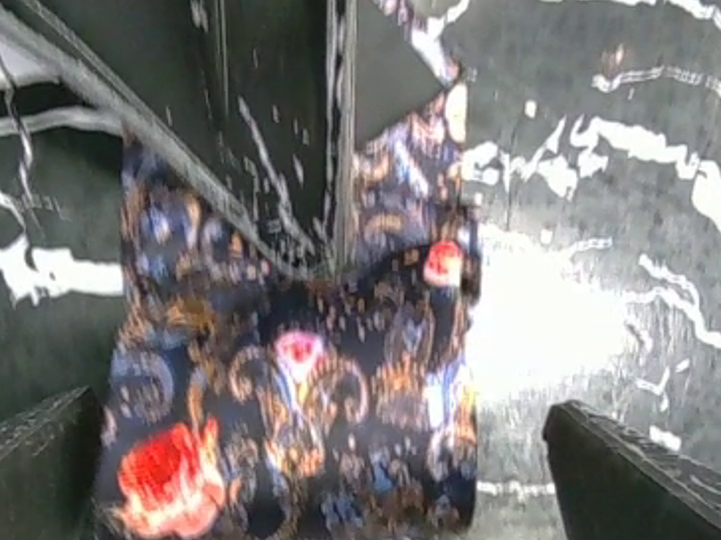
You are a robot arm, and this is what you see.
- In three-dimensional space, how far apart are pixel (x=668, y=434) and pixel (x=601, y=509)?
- 8.0 centimeters.
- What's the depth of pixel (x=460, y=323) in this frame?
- 13.6 centimeters.
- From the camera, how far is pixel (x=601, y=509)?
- 12.0 centimeters.
